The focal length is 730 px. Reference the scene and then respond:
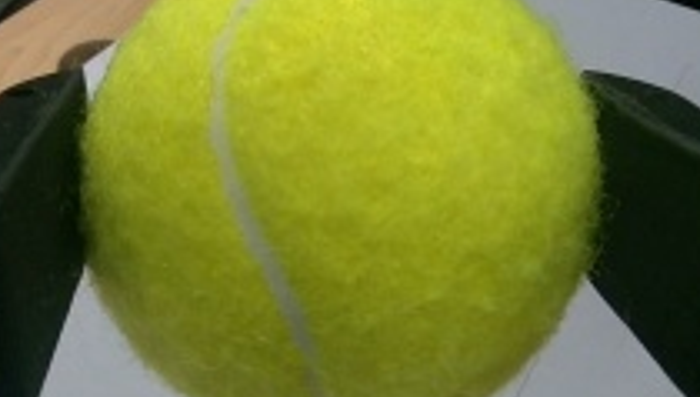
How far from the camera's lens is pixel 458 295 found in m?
0.08

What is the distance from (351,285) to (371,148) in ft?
0.05

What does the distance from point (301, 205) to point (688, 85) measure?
0.42m

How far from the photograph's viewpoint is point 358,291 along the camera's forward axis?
0.263 feet

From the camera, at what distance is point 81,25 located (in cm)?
48.2

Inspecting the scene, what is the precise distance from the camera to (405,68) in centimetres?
8.0

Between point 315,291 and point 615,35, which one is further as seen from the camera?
point 615,35

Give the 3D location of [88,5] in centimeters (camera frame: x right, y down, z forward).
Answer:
(-18.7, -13.8, 49.8)

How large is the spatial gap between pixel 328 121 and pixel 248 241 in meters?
0.02

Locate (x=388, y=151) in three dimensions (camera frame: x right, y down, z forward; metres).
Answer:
(0.004, -0.005, 0.078)

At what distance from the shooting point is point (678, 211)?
0.293ft

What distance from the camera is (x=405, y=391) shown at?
0.282 ft

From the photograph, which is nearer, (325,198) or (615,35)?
(325,198)

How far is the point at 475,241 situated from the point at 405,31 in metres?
0.03

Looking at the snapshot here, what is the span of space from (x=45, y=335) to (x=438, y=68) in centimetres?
5.8

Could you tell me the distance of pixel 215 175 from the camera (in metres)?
0.08

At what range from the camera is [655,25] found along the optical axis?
18.93 inches

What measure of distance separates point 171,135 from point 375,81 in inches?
0.94

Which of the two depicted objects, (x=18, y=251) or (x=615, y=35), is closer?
(x=18, y=251)

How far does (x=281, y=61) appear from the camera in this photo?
0.08 m

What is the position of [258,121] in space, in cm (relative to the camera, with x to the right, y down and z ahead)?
(-1.0, -0.8, 7.8)
